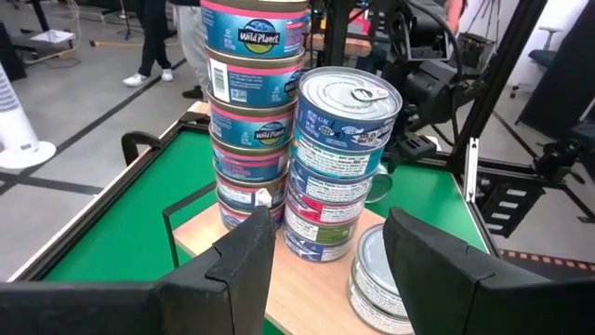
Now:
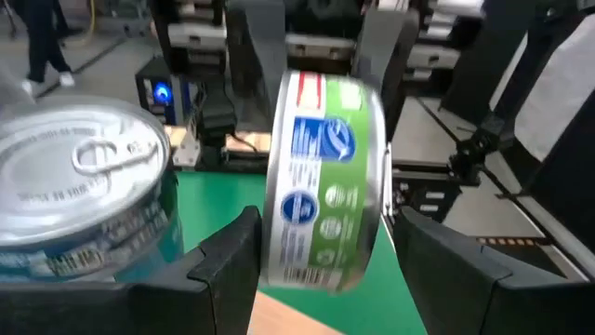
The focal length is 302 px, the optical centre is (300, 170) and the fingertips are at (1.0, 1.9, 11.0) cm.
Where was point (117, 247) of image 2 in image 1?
[380, 137]
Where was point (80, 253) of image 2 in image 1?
[371, 134]
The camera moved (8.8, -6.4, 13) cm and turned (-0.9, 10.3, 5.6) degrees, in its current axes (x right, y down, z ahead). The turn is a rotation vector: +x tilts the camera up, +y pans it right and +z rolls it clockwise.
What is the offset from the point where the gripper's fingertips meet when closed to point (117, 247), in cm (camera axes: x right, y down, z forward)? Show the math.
In image 1: (380, 137)
Lens distortion: small
With the camera's turn undone = (380, 137) rotated by (0.9, -10.3, -5.6) degrees = (320, 128)
Parallax in x = 320 − 117 = 203 px
Pixels from centre = 320 − 300 = 20 px
Depth = (focal length × move right − pixels from centre × move ahead) ÷ parallax = (302 × 8.8 − 20 × 13) ÷ 203 = (2657.6 − 260) ÷ 203 = 2397.6 ÷ 203 = 11.8 cm
Right of the camera = (x − centre x) × depth ÷ focal length = (117 − 300) × 11.8 ÷ 302 = -7.2 cm
Down from the camera = (y − centre y) × depth ÷ focal length = (247 − 170) × 11.8 ÷ 302 = 3.0 cm
Offset = (right, down, depth) − fingertips = (-7.2, 3.0, 11.8) − (1.0, 1.9, 11.0) = (-8.2, 1.1, 0.8) cm
Between the fingers? no
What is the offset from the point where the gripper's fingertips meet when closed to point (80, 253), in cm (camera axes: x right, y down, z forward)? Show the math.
In image 1: (371, 134)
Lens distortion: small
With the camera's turn undone = (371, 134) rotated by (0.9, -10.3, -5.6) degrees = (312, 126)
Parallax in x = 312 − 80 = 232 px
Pixels from centre = 312 − 300 = 12 px
Depth = (focal length × move right − pixels from centre × move ahead) ÷ parallax = (302 × 8.8 − 12 × 13) ÷ 232 = (2657.6 − 156) ÷ 232 = 2501.6 ÷ 232 = 10.8 cm
Right of the camera = (x − centre x) × depth ÷ focal length = (80 − 300) × 10.8 ÷ 302 = -7.9 cm
Down from the camera = (y − centre y) × depth ÷ focal length = (253 − 170) × 10.8 ÷ 302 = 3.0 cm
Offset = (right, down, depth) − fingertips = (-7.9, 3.0, 10.8) − (1.0, 1.9, 11.0) = (-8.9, 1.1, -0.2) cm
Between the fingers? no
